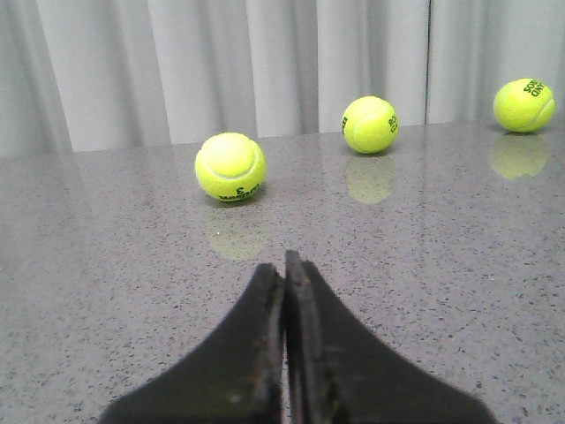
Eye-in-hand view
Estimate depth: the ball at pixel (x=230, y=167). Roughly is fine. 0.40 metres
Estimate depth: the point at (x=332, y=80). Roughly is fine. 0.63 metres
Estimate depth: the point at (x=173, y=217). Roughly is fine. 0.40 metres
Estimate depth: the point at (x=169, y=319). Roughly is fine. 0.26 metres
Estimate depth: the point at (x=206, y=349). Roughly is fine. 0.07 metres
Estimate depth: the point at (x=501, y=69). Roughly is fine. 0.64 metres
